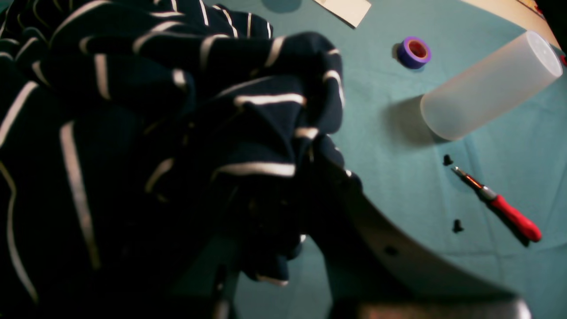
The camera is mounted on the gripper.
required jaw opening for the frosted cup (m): 0.07
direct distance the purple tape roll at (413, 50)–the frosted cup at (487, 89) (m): 0.14
